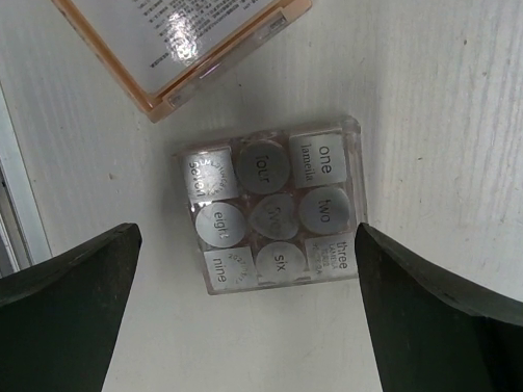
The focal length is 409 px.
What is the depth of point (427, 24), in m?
0.140
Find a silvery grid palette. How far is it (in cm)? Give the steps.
Pixel: (268, 208)
Opposite edges: (194, 223), (363, 196)
Span in the image = sqrt((363 - 194)^2 + (223 - 196)^2) = 171 px
True span ≈ 6.7 cm
Depth = focal length * true span / span in the image = 409 * 6.7 / 171 = 16.0 cm
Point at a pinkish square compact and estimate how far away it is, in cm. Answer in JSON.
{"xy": [165, 16], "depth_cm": 13.4}
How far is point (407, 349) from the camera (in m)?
0.098
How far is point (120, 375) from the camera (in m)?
0.210
